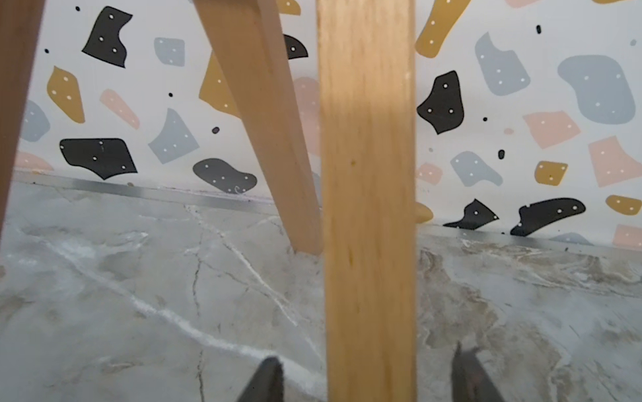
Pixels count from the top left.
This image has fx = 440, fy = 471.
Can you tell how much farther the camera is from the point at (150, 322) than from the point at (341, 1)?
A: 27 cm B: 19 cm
B

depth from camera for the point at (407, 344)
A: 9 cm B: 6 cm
A

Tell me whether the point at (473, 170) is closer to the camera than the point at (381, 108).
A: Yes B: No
B

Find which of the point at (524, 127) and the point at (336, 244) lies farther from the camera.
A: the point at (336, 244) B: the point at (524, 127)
B

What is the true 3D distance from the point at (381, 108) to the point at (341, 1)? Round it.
2 cm

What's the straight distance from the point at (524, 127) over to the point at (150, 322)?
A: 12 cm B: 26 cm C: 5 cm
B

